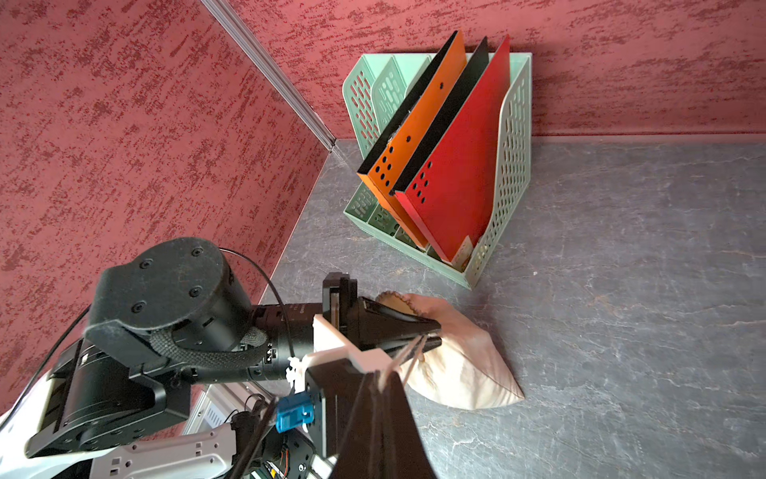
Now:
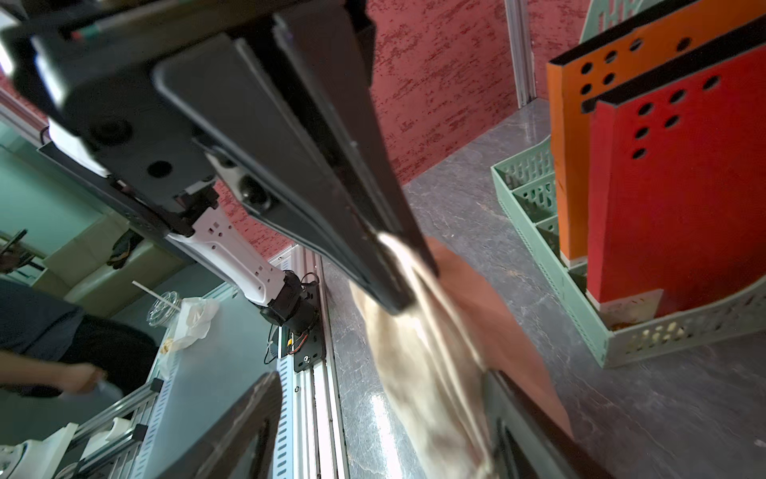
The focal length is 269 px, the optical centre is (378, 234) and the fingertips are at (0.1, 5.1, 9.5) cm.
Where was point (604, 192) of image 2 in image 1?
[419, 219]
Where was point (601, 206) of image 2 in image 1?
[422, 226]
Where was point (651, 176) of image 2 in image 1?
[433, 203]
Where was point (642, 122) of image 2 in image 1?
[417, 190]
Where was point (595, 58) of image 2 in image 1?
[379, 163]
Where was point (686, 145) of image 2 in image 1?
[436, 186]
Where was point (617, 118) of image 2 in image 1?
[407, 195]
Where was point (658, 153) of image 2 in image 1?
[429, 194]
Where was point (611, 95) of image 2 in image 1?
[398, 184]
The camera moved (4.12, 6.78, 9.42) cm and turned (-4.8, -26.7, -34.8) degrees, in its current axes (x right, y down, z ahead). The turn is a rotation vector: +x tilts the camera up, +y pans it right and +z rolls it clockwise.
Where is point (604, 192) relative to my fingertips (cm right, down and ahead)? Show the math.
Same point in image 1: (419, 219)
Lens distortion: small
Without the rotation = (419, 219) rotated by (4.8, 26.7, 34.8) degrees = (570, 267)
Disparity in y = 267 - 192 = 75 px
Pixels from centre = 267 - 234 = 33 px
Depth = (focal length × move down - pixels from centre × move ahead) / disparity = (269 × 6.78 - 33 × 9.42) / 75 = (1823.82 - 310.86) / 75 = 1512.96 / 75 = 20.2 cm
Right of the camera ≈ 17.1 cm
Down from the camera ≈ -2.9 cm
Offset = (right, down, depth) - fingertips = (17.1, -2.9, 20.2) - (0.1, 5.1, 9.5) = (17.0, -8.0, 10.7) cm
Between the fingers? no
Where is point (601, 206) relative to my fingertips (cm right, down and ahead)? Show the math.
Same point in image 1: (422, 226)
Lens distortion: small
Without the rotation = (422, 226) rotated by (4.8, 26.7, 34.8) degrees = (568, 276)
Disparity in y = 276 - 206 = 70 px
Pixels from centre = 276 - 234 = 42 px
Depth = (focal length × move down - pixels from centre × move ahead) / disparity = (269 × 6.78 - 42 × 9.42) / 70 = (1823.82 - 395.64) / 70 = 1428.18 / 70 = 20.4 cm
Right of the camera = (x - centre x) × depth / focal length = (601 - 378) × 20.4 / 269 = 16.9 cm
Down from the camera = (y - centre y) × depth / focal length = (206 - 234) × 20.4 / 269 = -2.1 cm
Offset = (right, down, depth) - fingertips = (16.9, -2.1, 20.4) - (0.1, 5.1, 9.5) = (16.8, -7.2, 10.9) cm
Between the fingers? no
